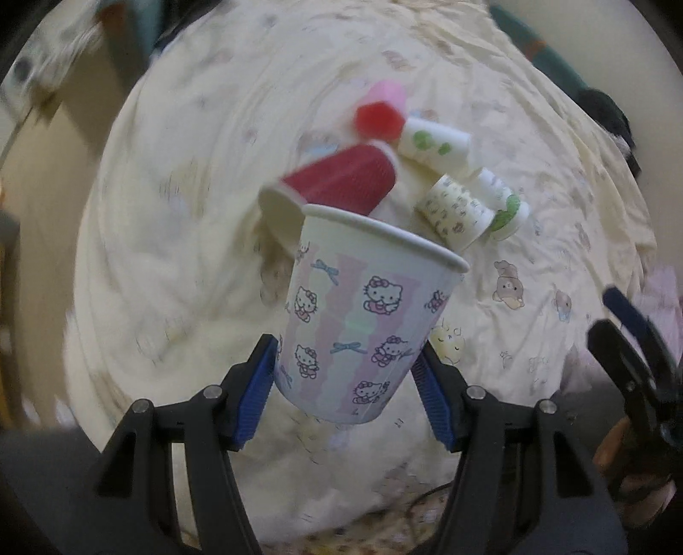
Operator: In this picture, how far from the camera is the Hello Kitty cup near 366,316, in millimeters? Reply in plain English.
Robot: Along the camera's viewing axis, the Hello Kitty cup near 366,316 is 77 mm out.
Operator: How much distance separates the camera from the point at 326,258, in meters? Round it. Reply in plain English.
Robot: In camera coordinates, the point at 326,258 has a depth of 0.08 m.
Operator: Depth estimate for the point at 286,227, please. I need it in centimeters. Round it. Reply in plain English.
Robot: From the lens, the point at 286,227 is about 23 cm away.
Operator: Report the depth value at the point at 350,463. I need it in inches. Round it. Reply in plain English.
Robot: From where the picture was taken, the point at 350,463 is about 8 in away.
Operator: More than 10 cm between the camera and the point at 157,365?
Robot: Yes
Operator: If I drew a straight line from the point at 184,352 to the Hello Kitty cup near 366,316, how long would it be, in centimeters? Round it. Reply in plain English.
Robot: The 3D distance between the point at 184,352 and the Hello Kitty cup near 366,316 comes to 19 cm.
